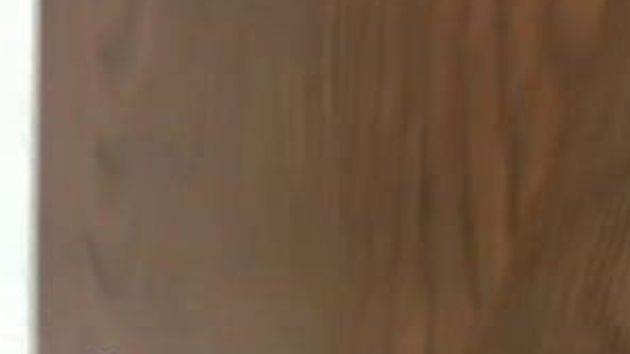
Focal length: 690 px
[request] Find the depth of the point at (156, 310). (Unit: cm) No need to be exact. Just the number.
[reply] 47
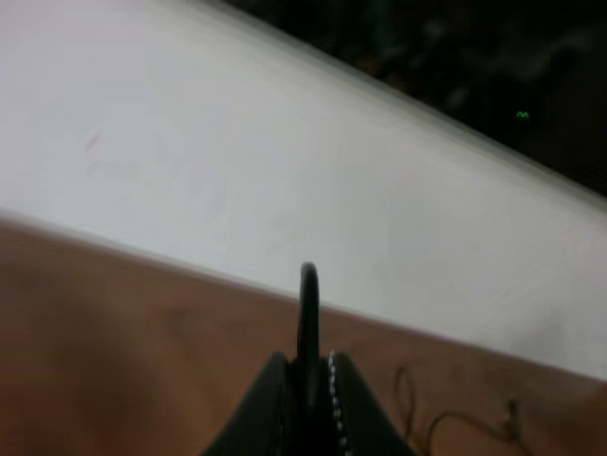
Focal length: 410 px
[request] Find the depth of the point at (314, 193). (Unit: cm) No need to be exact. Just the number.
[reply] 62
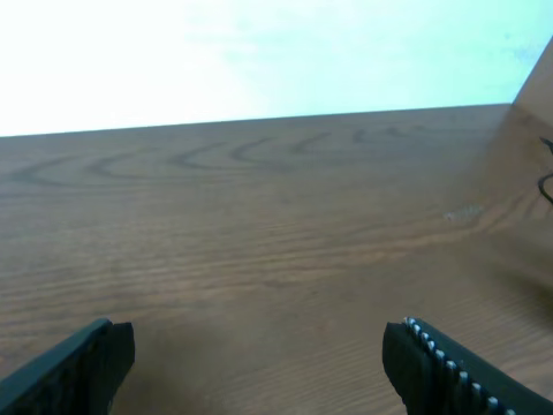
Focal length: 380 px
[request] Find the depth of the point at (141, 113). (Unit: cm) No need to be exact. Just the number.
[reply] 58
